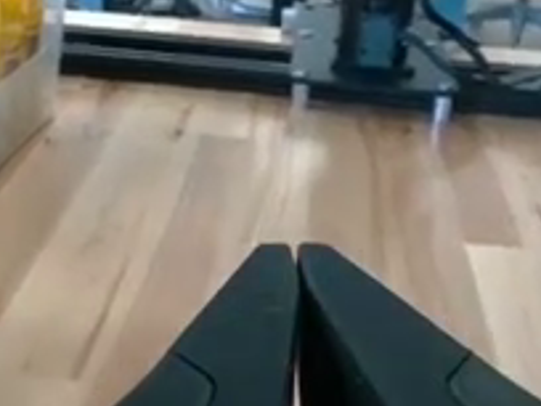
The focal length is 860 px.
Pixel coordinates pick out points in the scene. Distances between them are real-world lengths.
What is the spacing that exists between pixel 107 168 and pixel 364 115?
212 millimetres

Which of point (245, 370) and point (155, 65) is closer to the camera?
point (245, 370)

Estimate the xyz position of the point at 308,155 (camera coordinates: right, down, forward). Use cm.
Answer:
(2.5, -3.3, 57.7)

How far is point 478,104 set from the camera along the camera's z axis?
66.6 centimetres

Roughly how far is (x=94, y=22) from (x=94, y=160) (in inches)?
11.67

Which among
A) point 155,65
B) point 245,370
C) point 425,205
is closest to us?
point 245,370

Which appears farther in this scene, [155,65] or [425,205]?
[155,65]

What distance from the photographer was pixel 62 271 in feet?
1.400

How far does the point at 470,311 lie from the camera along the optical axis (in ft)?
1.400

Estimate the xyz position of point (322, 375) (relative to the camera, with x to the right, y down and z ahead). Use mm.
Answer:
(5, 17, 88)

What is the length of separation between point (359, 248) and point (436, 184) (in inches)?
4.01

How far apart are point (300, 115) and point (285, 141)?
0.055m

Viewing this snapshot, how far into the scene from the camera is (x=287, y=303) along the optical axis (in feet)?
0.286

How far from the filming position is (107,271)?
0.430 meters

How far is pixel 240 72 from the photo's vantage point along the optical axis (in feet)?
2.211

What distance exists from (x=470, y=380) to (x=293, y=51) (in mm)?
635

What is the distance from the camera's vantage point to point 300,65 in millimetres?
669

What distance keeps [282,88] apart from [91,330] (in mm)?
334

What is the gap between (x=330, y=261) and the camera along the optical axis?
10.2cm

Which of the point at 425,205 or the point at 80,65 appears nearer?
the point at 425,205

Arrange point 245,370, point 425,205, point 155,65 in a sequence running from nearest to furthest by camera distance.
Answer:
point 245,370, point 425,205, point 155,65

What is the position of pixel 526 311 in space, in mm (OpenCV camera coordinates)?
(124, 52, 431)

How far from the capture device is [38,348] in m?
0.372
